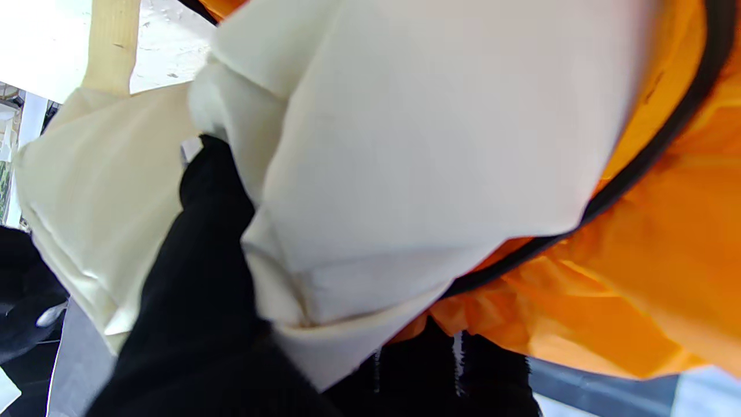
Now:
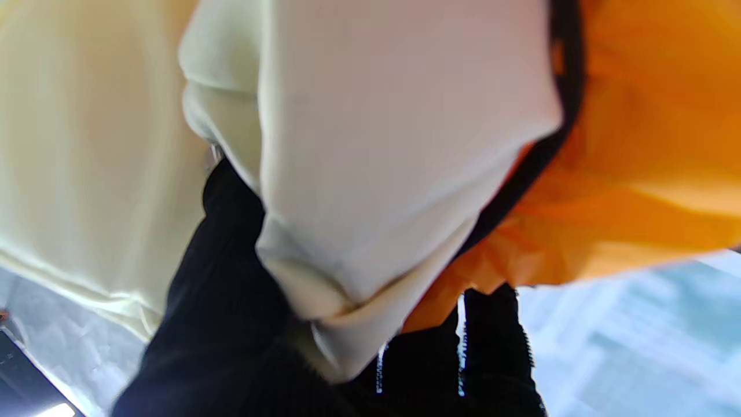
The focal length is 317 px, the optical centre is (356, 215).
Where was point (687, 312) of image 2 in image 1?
out of view
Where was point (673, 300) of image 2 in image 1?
out of view
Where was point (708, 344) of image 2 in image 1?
out of view
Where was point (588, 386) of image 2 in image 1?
out of view
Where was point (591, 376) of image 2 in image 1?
out of view
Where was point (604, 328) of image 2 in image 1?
out of view
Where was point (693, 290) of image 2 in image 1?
out of view
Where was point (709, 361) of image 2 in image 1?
out of view
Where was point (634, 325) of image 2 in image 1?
out of view
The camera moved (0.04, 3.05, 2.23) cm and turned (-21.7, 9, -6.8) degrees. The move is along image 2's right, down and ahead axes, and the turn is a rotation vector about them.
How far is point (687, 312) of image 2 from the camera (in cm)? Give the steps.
In image 1: out of view, so can't triangulate
Estimated depth ≈ 40.2 cm
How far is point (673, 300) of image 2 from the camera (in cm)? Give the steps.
In image 1: out of view, so can't triangulate
Estimated depth ≈ 40.5 cm
